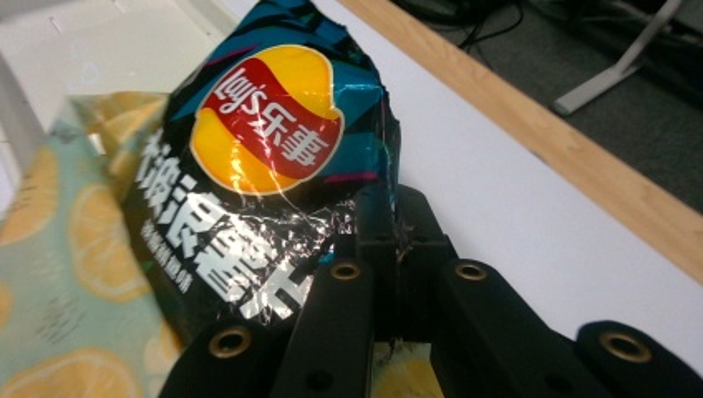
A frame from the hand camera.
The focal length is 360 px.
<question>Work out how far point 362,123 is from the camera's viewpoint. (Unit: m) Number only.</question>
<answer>0.122</answer>
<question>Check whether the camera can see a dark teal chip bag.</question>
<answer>yep</answer>
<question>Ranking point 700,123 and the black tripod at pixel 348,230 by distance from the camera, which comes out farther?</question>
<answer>no black tripod in view</answer>
